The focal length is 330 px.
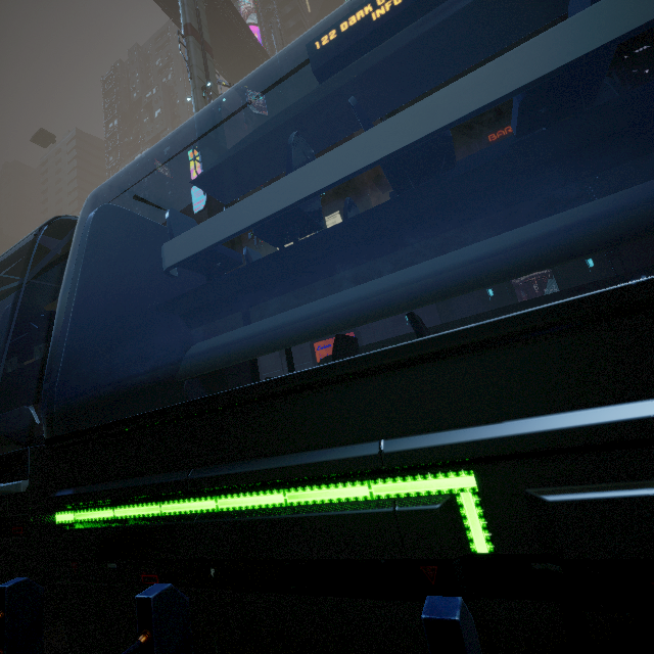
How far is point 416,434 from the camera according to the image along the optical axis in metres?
1.54

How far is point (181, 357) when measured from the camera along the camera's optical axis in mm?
4160

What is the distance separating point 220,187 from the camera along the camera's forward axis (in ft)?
13.9

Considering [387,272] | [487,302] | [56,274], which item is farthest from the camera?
[487,302]

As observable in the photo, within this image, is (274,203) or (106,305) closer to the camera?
(274,203)

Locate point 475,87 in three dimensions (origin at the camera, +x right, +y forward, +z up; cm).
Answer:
(83, 183, 134)

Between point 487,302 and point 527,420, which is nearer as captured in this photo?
point 527,420

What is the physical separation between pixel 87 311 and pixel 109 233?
1029 millimetres

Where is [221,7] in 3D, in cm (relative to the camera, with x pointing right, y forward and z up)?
(-1039, 3212, 3137)

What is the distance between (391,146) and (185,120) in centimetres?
7863

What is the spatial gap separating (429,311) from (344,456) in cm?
2509

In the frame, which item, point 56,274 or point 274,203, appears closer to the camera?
point 274,203

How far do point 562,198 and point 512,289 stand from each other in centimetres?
2289

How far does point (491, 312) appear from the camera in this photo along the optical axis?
3672 millimetres

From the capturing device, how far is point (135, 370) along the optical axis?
11.7ft

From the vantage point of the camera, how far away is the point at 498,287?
2348 cm

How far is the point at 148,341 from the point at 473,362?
3.60m

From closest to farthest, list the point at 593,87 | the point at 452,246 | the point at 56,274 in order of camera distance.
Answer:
1. the point at 593,87
2. the point at 452,246
3. the point at 56,274

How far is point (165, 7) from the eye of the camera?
104ft

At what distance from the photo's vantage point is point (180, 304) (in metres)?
3.36

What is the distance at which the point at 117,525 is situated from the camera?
7.68 ft

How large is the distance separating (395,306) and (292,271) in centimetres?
147

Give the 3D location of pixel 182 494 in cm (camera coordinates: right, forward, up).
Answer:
(-94, 212, -108)
